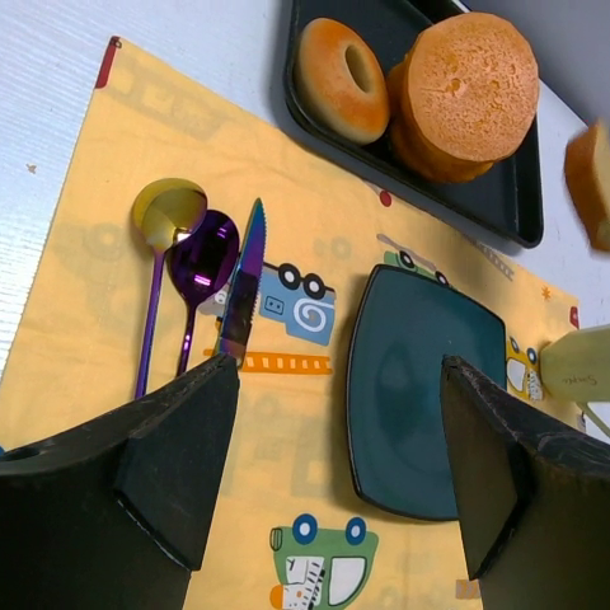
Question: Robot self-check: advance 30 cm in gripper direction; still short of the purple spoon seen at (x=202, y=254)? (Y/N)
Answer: N

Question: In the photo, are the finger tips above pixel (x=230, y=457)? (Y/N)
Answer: Y.

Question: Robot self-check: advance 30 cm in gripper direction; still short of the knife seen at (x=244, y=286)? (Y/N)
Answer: N

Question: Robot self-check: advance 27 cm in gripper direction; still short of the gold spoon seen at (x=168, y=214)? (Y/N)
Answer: N

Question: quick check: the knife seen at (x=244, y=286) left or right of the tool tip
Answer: Confirmed: left.

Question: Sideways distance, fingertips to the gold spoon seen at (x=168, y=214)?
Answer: Roughly 10.0 cm left.

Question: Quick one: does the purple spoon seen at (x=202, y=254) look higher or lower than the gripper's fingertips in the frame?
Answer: In the frame, the purple spoon seen at (x=202, y=254) appears higher than the gripper's fingertips.

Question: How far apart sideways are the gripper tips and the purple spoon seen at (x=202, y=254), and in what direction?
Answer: 8.2 cm left, roughly.

